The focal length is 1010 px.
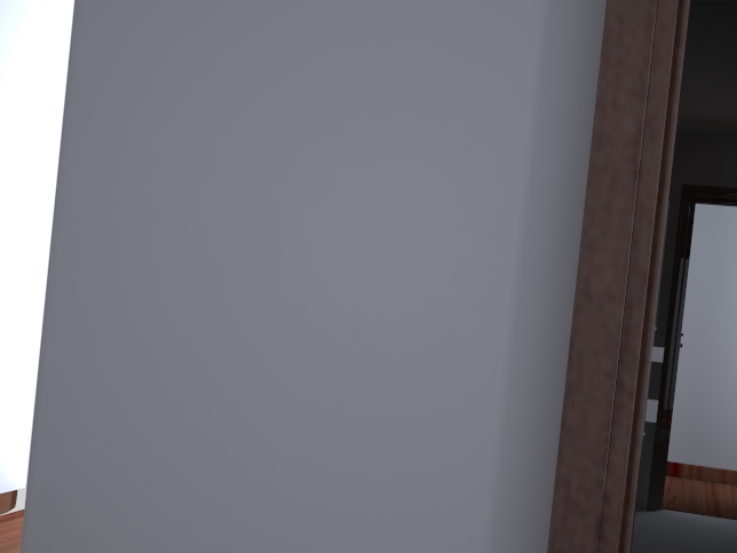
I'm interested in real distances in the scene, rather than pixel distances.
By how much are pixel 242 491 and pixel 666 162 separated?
0.68 meters

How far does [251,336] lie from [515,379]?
1.16 feet

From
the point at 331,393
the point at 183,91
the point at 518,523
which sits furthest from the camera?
the point at 183,91

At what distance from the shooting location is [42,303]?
464 cm

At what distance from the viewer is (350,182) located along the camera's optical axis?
51.4 inches

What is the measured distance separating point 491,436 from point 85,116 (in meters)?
0.71

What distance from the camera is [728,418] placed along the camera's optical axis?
11.8 ft

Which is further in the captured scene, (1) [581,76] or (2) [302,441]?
(2) [302,441]

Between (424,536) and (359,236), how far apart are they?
386 millimetres

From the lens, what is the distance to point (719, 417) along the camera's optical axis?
3616 mm

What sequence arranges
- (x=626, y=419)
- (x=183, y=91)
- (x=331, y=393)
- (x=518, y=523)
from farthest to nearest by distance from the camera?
(x=183, y=91), (x=331, y=393), (x=518, y=523), (x=626, y=419)

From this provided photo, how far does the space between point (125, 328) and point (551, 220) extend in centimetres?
59

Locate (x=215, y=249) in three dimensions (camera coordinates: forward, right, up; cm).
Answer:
(136, -20, 4)

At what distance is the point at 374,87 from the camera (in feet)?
4.27

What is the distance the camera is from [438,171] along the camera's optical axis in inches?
50.0

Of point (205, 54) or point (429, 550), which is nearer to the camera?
point (429, 550)

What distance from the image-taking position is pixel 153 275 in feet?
4.54

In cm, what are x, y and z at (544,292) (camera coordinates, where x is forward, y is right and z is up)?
(122, 21, -2)

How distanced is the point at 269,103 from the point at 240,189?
4.6 inches

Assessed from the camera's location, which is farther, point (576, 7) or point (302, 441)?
point (302, 441)

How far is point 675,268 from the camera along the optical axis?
3691 millimetres

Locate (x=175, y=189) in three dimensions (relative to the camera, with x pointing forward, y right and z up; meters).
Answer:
(1.38, -0.26, 0.12)

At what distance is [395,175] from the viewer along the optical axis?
1.29 metres
